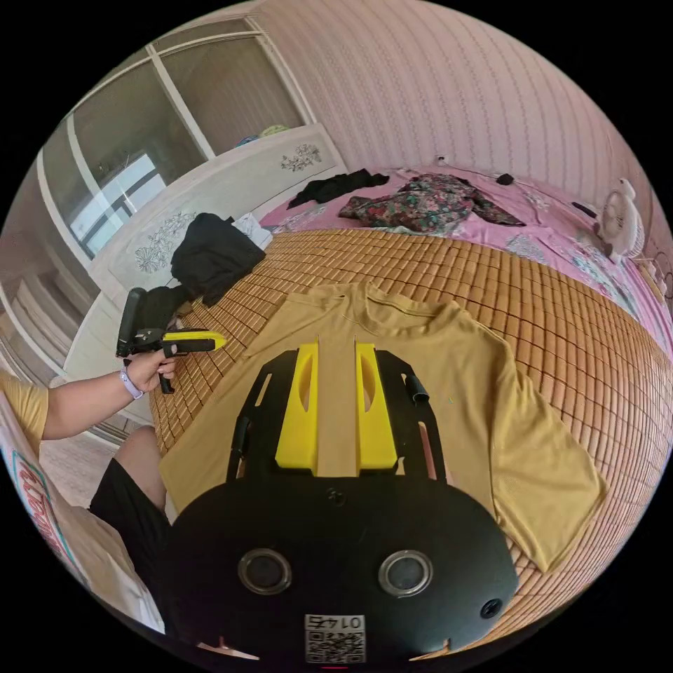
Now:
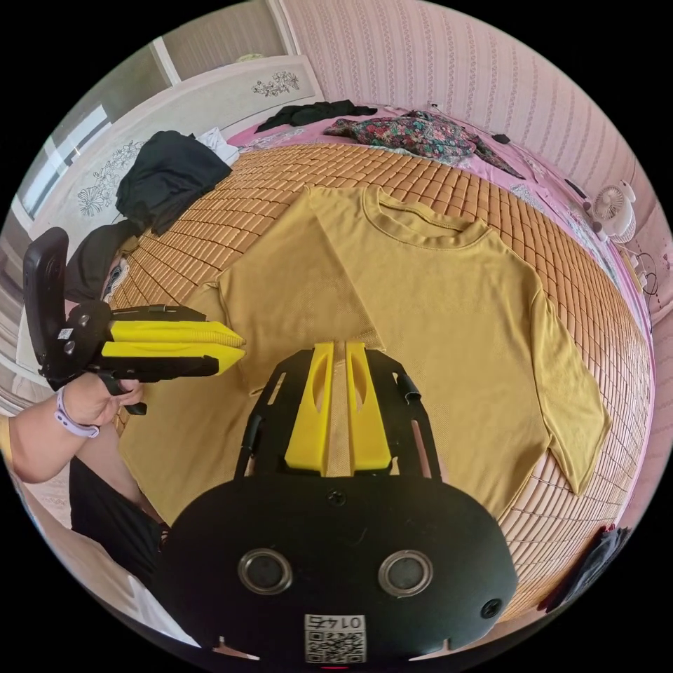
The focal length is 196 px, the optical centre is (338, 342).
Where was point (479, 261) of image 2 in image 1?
[447, 345]
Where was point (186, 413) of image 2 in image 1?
[216, 451]
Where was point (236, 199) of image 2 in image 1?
[266, 288]
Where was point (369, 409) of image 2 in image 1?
moved
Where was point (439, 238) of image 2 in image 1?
[410, 328]
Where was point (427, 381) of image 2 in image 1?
hidden
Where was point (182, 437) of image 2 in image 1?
[210, 466]
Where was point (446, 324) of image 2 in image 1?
hidden
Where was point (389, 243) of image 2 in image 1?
[367, 338]
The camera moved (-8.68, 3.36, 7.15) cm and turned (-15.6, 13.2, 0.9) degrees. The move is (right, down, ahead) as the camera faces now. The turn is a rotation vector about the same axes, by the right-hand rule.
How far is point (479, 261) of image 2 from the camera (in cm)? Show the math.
In image 1: (447, 345)
Lens distortion: too large to triangulate
Depth ≈ 19.6 cm
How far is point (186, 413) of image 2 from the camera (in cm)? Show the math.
In image 1: (216, 451)
Lens distortion: too large to triangulate
Depth ≈ 17.2 cm
